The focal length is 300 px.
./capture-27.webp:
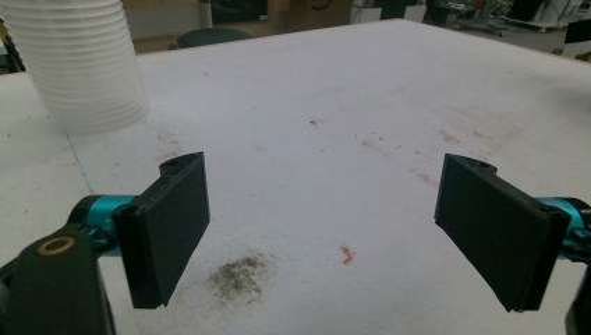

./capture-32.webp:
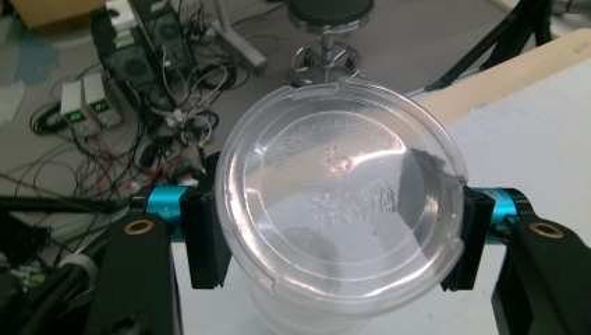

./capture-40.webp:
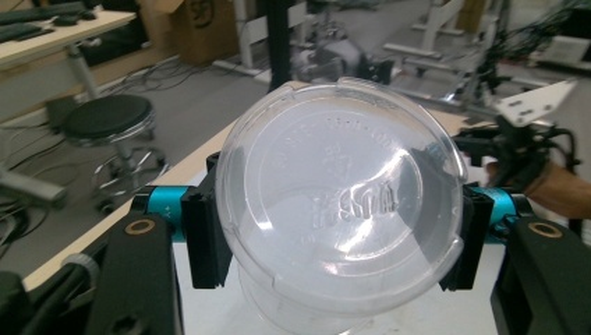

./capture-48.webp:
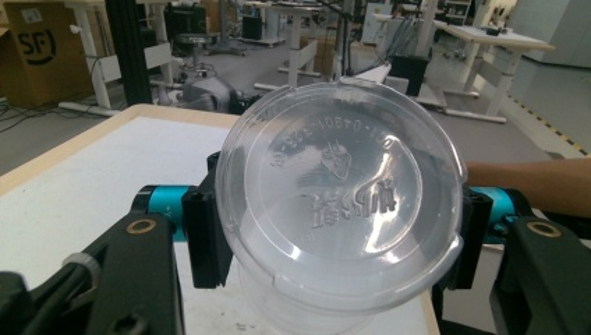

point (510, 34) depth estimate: 265.8 centimetres
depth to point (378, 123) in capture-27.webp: 27.1 centimetres
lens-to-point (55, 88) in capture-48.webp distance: 214.6 centimetres
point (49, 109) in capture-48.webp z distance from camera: 213.5 centimetres
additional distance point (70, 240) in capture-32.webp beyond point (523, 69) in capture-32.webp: 56.8 centimetres
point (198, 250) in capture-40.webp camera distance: 8.3 centimetres
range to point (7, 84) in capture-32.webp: 165.1 centimetres
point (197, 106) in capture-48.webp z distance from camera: 191.3 centimetres
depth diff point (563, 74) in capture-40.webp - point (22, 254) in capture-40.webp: 105.7 centimetres
